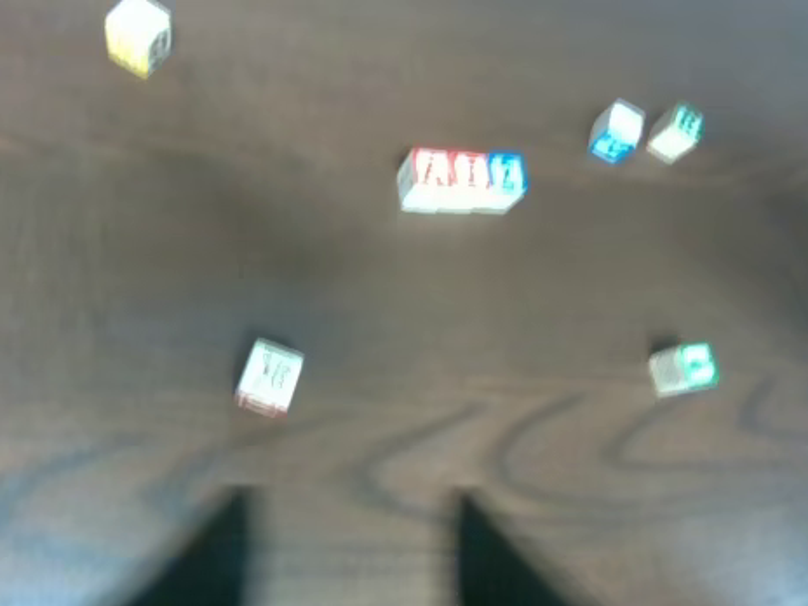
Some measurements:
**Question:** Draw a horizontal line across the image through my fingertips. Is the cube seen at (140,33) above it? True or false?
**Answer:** True.

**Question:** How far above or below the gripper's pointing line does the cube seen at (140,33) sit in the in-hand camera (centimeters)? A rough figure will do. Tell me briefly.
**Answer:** It's 8 cm up.

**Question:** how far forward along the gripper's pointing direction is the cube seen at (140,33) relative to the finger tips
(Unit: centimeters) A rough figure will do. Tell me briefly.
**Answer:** Roughly 34 cm.

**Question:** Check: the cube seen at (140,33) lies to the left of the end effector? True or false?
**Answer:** true

